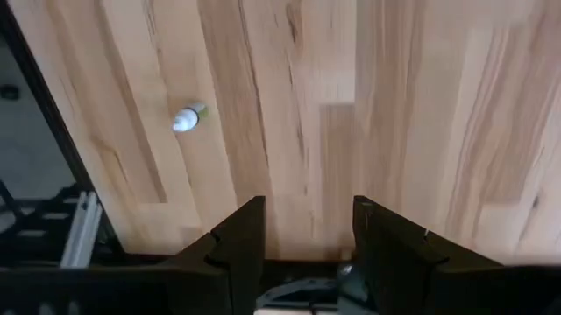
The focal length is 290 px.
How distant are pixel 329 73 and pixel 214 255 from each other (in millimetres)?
237

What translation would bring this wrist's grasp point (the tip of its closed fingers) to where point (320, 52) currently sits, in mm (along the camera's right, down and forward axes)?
(24, -116, 150)

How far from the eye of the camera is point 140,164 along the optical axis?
352 mm

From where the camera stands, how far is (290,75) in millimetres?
273

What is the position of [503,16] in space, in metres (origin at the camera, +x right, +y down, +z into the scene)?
(0.180, -0.116, 0.229)

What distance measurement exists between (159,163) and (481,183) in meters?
0.370

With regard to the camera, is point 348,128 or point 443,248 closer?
point 443,248

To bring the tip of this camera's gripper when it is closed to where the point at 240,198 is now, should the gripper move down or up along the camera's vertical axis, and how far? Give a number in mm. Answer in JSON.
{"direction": "down", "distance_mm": 31}

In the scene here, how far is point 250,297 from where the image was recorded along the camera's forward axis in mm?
79

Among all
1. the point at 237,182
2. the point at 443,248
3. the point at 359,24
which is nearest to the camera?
the point at 443,248

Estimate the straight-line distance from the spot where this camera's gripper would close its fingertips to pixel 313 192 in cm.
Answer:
23.2

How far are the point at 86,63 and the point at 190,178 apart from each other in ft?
0.543

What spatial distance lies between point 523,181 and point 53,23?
50.9 cm

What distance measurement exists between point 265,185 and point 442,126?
20.0 centimetres

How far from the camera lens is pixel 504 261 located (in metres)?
0.358

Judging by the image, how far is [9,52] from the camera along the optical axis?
0.300 m

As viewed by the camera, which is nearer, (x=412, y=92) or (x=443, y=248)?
(x=443, y=248)

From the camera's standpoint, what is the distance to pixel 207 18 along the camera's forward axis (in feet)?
0.843

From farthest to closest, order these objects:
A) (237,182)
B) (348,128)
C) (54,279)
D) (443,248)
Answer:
(237,182) → (348,128) → (443,248) → (54,279)

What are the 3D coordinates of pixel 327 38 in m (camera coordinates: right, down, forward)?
(0.040, -0.108, 0.252)

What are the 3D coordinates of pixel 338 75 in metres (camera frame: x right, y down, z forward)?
(0.053, -0.078, 0.267)

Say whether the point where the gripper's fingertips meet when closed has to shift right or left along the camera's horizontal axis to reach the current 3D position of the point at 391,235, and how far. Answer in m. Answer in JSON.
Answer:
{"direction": "right", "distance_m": 0.018}

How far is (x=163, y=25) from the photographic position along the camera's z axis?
0.869 ft

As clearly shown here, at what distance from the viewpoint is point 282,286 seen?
39.4cm

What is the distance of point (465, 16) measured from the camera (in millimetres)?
231

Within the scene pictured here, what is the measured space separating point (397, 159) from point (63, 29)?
36.6 centimetres

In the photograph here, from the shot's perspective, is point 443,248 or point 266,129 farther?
point 266,129
